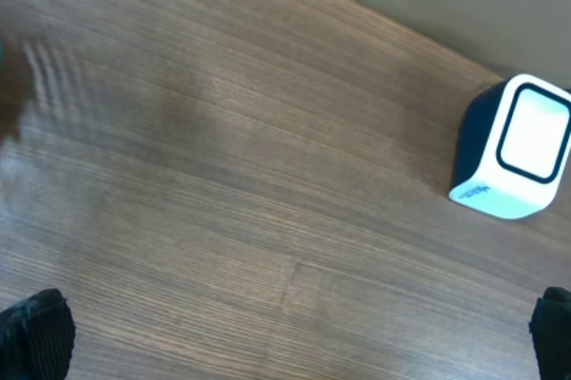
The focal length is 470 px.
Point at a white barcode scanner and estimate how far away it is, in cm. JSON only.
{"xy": [520, 126], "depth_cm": 42.7}
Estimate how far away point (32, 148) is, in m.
0.358
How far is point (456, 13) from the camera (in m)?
0.482
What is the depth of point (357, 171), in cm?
44.6
